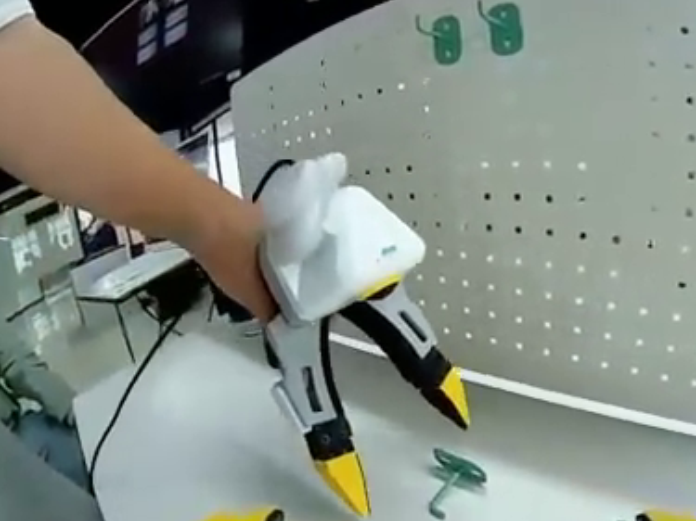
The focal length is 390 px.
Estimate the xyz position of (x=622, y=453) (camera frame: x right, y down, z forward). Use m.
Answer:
(0.198, 0.140, 0.211)

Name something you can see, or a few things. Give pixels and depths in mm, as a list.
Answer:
- perforated board (652, 193): 200 mm

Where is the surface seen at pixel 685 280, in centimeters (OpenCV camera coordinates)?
(22.3, 0.4, 19.3)

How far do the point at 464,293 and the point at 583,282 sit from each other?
4.34 inches

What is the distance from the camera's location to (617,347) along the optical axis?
242 millimetres

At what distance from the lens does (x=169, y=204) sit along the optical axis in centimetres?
22.8

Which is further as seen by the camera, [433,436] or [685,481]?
[433,436]

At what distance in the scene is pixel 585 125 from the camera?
224 mm

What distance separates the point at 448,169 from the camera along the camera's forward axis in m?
0.317

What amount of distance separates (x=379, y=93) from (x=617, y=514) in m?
0.391

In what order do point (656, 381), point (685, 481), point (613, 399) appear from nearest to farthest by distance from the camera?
point (685, 481)
point (656, 381)
point (613, 399)

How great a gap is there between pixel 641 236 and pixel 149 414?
0.529m

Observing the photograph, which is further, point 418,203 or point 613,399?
point 418,203

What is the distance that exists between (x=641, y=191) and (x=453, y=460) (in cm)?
23.1

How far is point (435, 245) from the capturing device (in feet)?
1.139

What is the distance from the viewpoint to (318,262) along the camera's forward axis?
19.2cm

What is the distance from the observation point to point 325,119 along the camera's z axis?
0.408 meters

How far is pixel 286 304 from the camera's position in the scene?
0.697 ft
